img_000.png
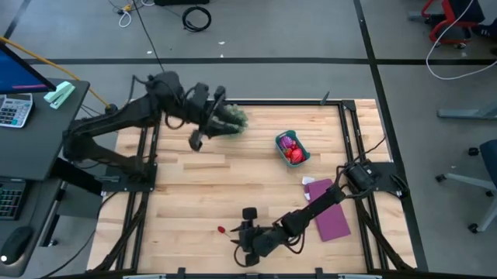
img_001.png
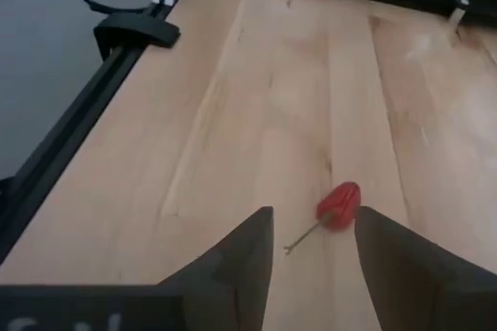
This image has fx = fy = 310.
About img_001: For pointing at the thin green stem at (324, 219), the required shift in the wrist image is down.
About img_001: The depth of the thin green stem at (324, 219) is 17.3 centimeters.
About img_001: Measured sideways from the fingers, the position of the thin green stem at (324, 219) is 0.9 centimeters right.
